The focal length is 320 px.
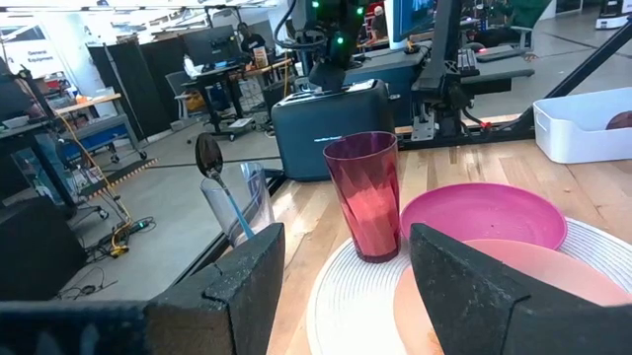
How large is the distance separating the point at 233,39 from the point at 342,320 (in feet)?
14.82

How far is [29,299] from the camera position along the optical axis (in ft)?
6.05

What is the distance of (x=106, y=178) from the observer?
145.73 inches

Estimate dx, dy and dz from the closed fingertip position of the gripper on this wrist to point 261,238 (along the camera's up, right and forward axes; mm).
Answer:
(3, -27, -18)

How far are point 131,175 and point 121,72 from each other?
1619mm

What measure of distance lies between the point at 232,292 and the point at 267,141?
12.970 ft

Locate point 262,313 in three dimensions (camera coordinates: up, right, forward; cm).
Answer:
(-3.3, -1.4, 8.0)

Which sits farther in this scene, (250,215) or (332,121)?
(332,121)

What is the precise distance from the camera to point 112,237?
8.149ft

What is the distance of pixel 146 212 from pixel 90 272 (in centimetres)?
77.2

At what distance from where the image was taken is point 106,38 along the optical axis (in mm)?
4546

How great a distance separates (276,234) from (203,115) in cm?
507.2

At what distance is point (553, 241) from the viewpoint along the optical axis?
1.185 ft

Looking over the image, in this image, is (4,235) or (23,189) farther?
(23,189)

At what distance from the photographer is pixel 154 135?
488.7cm

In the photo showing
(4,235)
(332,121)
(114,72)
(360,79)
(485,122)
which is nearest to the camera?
(332,121)

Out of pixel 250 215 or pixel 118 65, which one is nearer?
pixel 250 215

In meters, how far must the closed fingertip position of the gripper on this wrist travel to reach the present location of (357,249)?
0.34

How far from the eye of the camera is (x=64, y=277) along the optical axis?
208.1 cm

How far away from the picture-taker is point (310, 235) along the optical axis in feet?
1.71

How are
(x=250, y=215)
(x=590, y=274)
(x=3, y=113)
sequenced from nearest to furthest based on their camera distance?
(x=590, y=274) < (x=250, y=215) < (x=3, y=113)

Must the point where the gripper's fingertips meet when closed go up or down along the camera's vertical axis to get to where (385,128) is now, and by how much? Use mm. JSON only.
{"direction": "up", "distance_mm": 121}

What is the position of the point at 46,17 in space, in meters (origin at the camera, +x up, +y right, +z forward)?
(2.090, -3.479, 4.056)

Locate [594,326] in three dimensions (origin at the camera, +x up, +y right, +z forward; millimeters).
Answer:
(-20, 37, 43)

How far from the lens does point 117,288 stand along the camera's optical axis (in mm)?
1915

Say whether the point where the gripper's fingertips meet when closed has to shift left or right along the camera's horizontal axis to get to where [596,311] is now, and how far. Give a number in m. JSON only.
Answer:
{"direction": "right", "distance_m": 0.027}

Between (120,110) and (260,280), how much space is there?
194.27 inches
